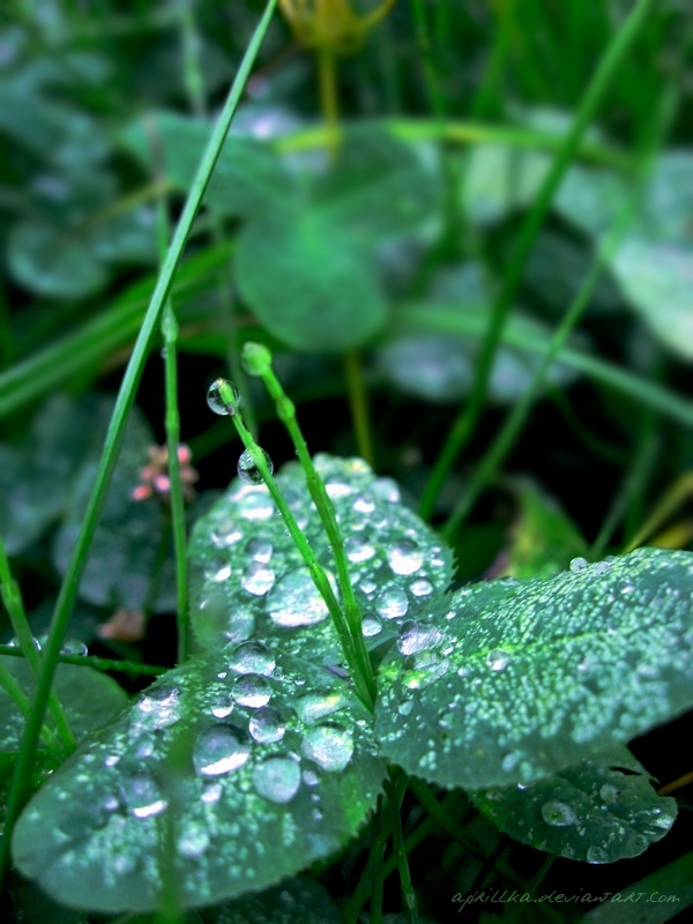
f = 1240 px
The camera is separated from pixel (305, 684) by 77 millimeters.
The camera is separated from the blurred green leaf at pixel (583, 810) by 78 millimeters.
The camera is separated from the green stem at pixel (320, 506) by 73 millimeters.
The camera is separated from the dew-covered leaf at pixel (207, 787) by 70 millimeters.
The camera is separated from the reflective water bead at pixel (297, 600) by 83 millimeters.
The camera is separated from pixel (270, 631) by 82 millimeters.
